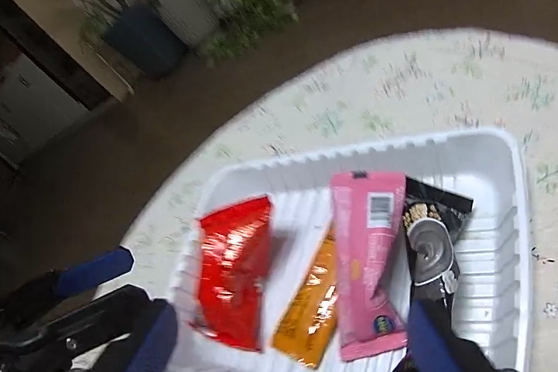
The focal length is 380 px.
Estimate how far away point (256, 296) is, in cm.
28.1
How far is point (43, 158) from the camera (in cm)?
360.4
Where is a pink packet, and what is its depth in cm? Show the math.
Position in the image: (368, 202)
Endpoints: (368, 173), (368, 356)
Span in the image = 356 - 173 = 183 px
Actual span ≈ 11.5 cm
Depth = focal length · actual span / span in the image = 380 · 11.5 / 183 = 23.9 cm
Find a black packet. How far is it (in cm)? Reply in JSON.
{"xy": [436, 213], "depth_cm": 20.9}
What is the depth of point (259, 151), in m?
0.404
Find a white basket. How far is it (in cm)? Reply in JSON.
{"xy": [477, 164], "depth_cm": 23.8}
